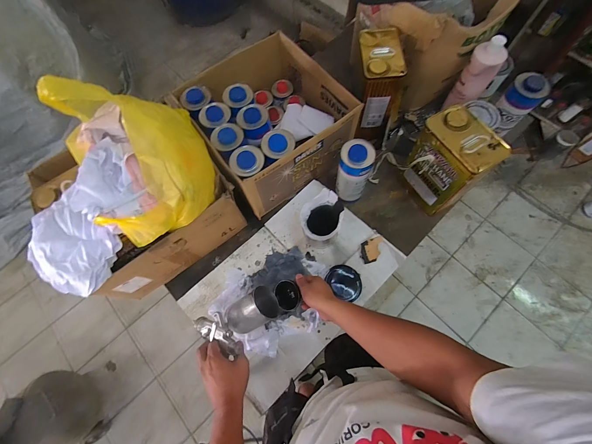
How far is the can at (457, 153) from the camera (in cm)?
68.3
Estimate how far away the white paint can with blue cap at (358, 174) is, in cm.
71.5
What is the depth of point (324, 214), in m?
0.655
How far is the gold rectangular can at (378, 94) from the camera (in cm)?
77.3
